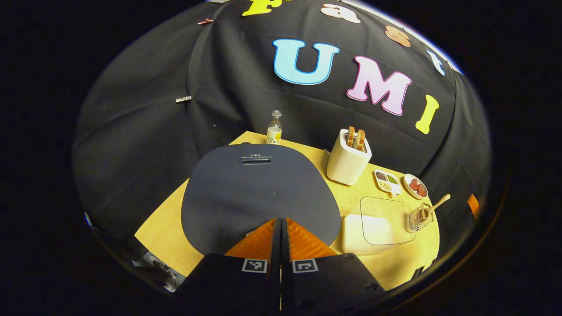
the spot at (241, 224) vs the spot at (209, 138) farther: the spot at (209, 138)
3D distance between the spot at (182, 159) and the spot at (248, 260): 907 mm
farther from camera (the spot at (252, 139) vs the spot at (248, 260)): the spot at (252, 139)
